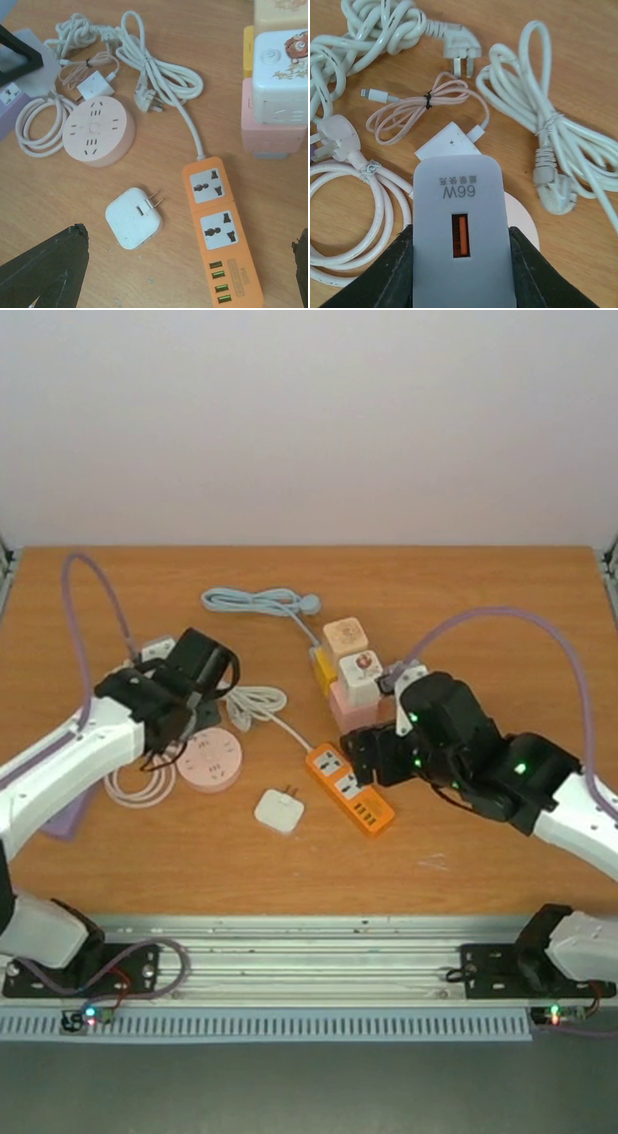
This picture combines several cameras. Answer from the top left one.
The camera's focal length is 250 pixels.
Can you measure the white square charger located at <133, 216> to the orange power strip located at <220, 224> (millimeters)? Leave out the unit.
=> 107
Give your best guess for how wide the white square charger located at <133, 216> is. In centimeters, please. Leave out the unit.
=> 5.7
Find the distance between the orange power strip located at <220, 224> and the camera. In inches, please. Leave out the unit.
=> 10.4
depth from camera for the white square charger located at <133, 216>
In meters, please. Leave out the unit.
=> 0.304
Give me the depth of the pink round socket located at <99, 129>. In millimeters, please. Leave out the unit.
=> 345
